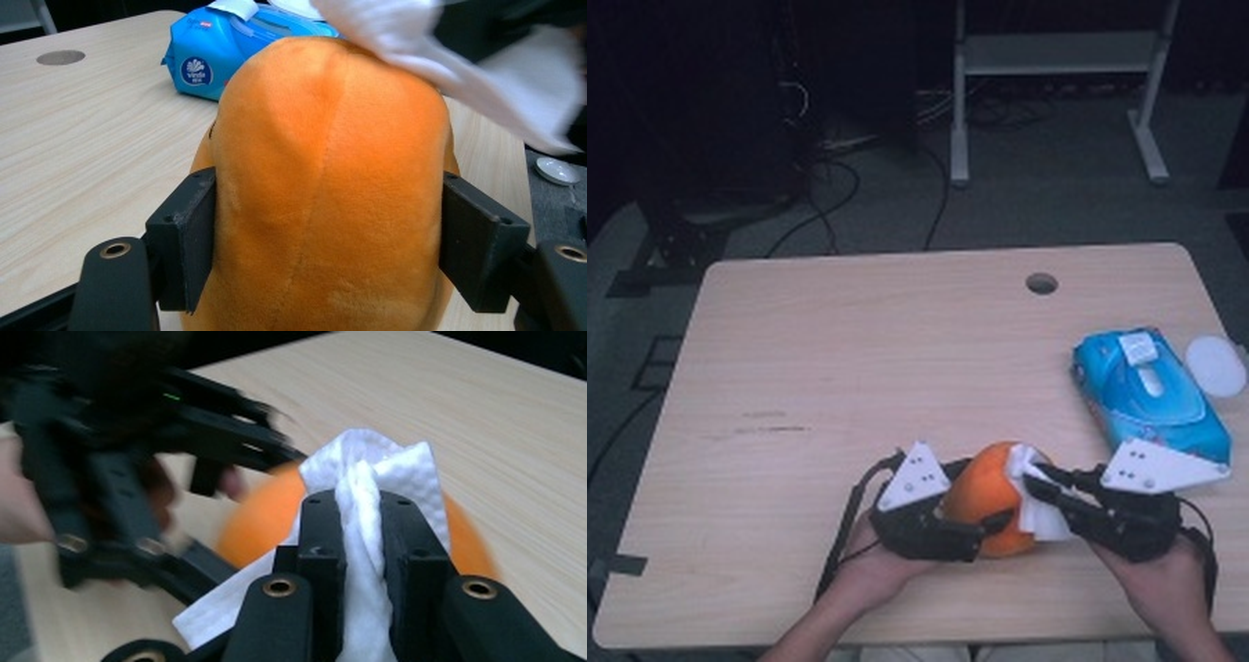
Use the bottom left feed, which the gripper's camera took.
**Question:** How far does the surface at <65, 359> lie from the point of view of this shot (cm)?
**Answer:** 14.8 cm.

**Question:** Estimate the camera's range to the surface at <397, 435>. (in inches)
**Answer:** 15.6 in.

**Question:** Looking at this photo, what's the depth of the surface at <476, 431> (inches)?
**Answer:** 15.5 in.

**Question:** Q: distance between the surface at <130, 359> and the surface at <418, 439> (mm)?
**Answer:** 296 mm.

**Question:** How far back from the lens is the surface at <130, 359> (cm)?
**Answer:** 15.6 cm.

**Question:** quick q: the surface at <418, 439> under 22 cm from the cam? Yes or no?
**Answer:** No.

